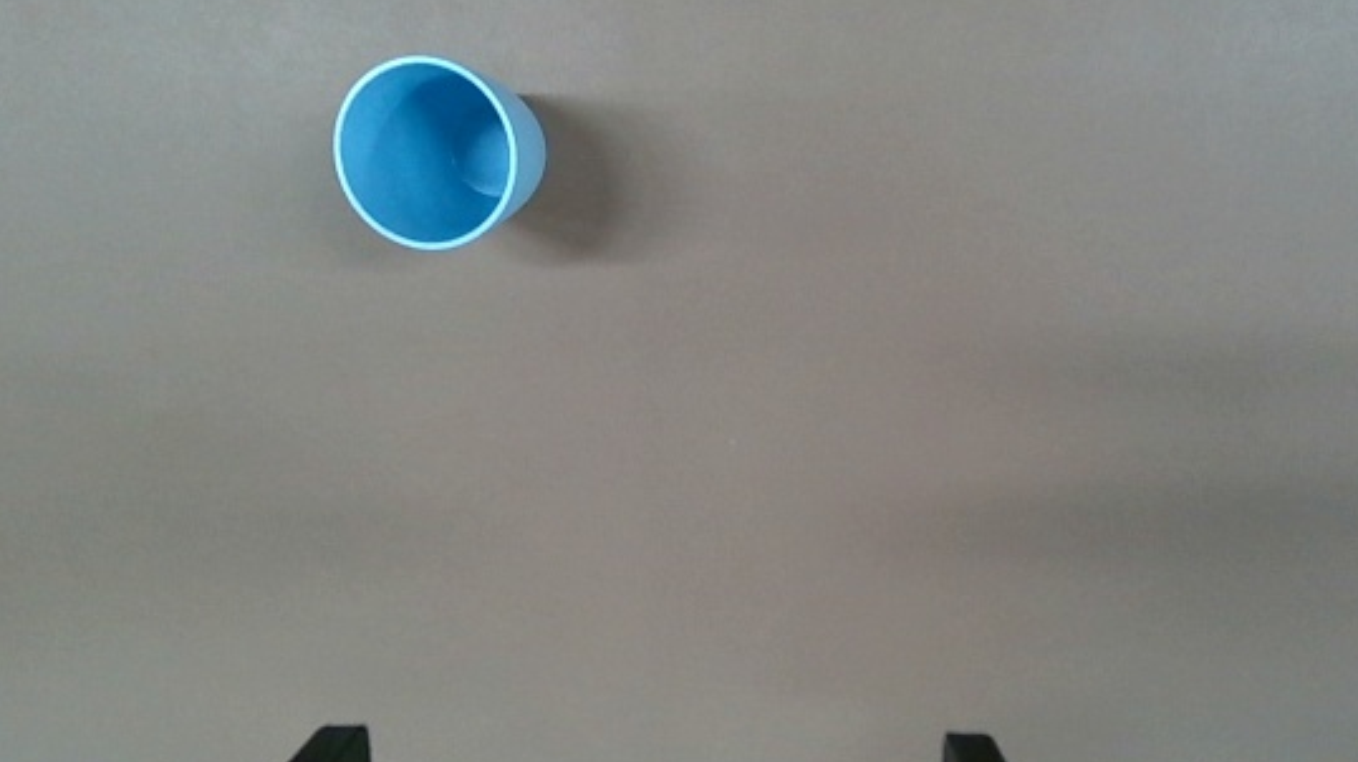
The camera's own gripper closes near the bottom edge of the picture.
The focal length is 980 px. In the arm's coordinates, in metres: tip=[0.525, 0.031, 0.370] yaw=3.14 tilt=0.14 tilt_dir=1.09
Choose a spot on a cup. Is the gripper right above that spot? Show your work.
Cup: at (435, 142)
Spot straight below the gripper: (748, 343)
Error right in the picture ≈ -0.156 m
Error up in the picture ≈ 0.106 m
Picture right, in the arm's axes = (cos(yaw), sin(yaw)) = (cos(3.14), sin(3.14)) = (-1.000, 0.002)
Picture up, in the arm's axes = (-sin(yaw), cos(yaw)) = (-0.002, -1.000)
Move = error right × picture right + error up × picture up = -0.156 × (-1.000, 0.002) + 0.106 × (-0.002, -1.000) = (0.156, -0.106) m
Target = tip + move = (0.525, 0.031) + (0.156, -0.106) = (0.681, -0.075) m
Length of the move = √(0.156² + (-0.106)²) = 0.189 m
Lined up (within 0.02 m)? 0.189 ≥ 0.02, so no
